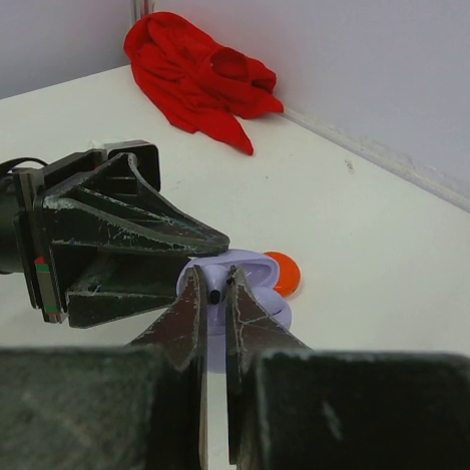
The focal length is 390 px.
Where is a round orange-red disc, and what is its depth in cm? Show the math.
Position in the image: (288, 284)
Edge pixels: (279, 252), (290, 294)
Span in the image = √((290 − 279)² + (294 − 252)²) = 43 px
Physical span ≈ 4.3 cm
Distance from the camera = focal length × physical span / span in the image = 390 × 4.3 / 43 = 39.0 cm
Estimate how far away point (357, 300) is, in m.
0.375
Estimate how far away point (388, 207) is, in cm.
48.1
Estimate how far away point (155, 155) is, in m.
0.299
